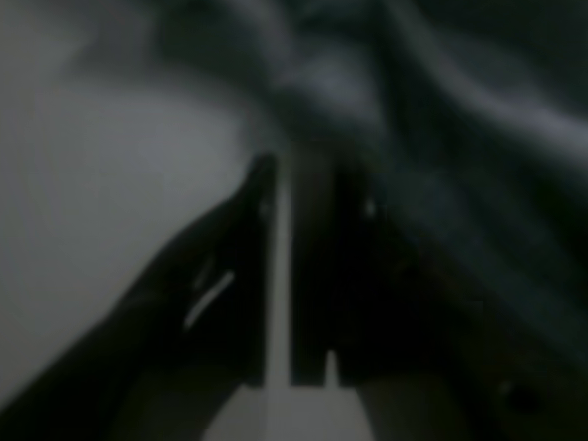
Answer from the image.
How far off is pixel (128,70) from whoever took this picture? In camera coordinates, pixel (128,70) has a depth of 151 millimeters.
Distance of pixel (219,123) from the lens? From the lens, pixel (219,123) is about 153 millimeters away.
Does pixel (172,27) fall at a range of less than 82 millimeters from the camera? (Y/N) N.
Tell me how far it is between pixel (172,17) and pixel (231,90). The real-world distance between pixel (172,17) and pixel (231,90) is approximately 26 millimeters.
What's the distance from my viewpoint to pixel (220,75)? Relative to the camera, pixel (220,75) sits at a depth of 154 millimeters.
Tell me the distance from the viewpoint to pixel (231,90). In this image, the depth of pixel (231,90) is roughly 154 millimeters.
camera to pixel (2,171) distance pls Seen from the camera, pixel (2,171) lies at a depth of 140 millimeters.
